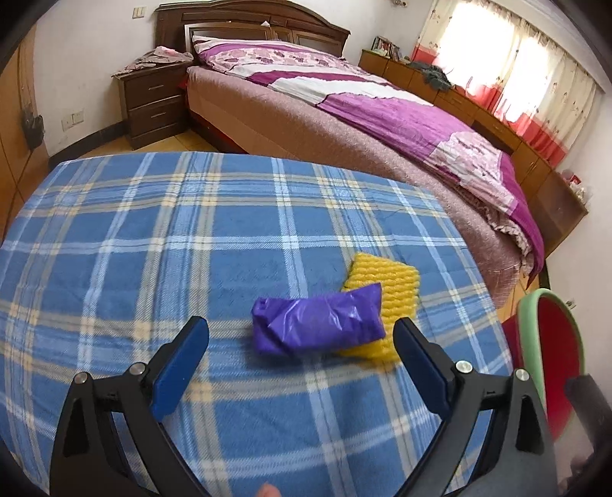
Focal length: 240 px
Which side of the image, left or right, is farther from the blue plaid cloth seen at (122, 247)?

Right

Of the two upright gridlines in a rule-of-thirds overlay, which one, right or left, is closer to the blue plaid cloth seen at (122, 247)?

Left

